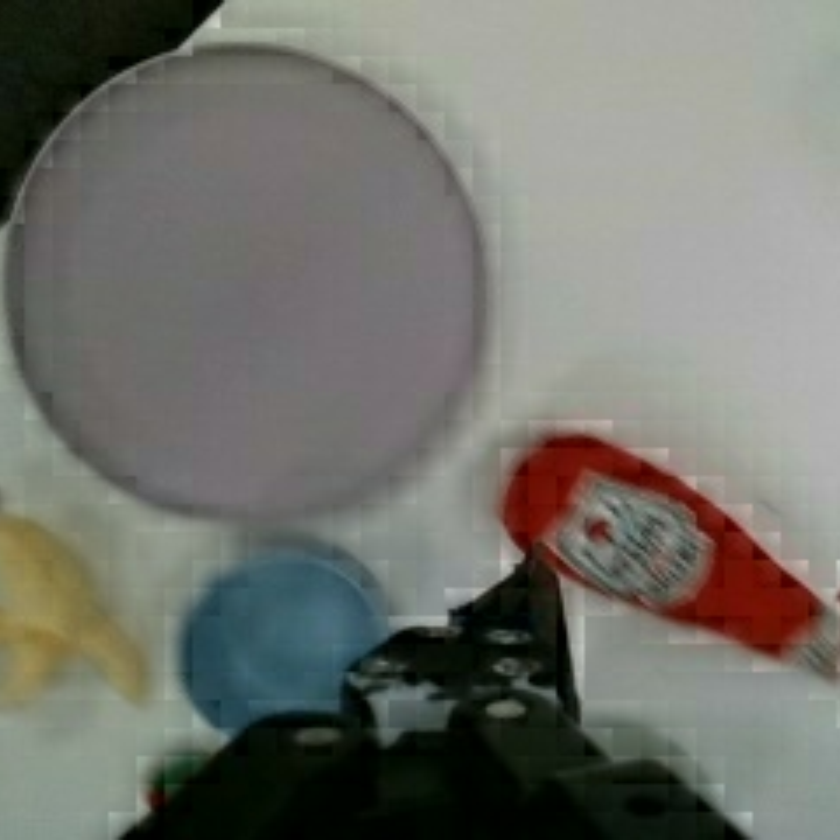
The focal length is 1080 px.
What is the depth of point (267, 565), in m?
0.56
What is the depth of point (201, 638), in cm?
55.6
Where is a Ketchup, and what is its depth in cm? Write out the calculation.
Position in the image: (663, 561)
Edge pixels: (511, 470), (833, 631)
Size in pixels = √((833 − 511)² + (631 − 470)²) = 360 px
Physical size ≈ 18.8 cm
Distance = focal length × physical size / size in pixels = 1080 × 18.8 / 360 = 56.4 cm
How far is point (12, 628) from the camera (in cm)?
56.5
